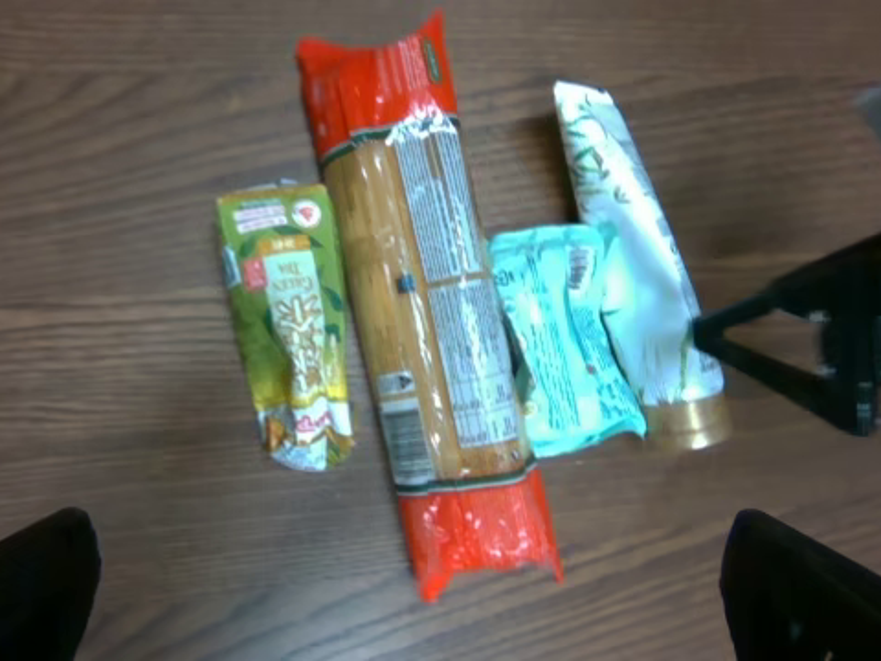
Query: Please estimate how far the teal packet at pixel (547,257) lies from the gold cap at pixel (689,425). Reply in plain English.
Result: Roughly 11.8 cm.
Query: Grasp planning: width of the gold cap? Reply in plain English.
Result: Approximately 2.5 cm.
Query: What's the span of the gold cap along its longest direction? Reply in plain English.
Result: I make the gold cap about 4.3 cm.
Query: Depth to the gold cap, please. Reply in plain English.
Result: Looks like 32.1 cm.
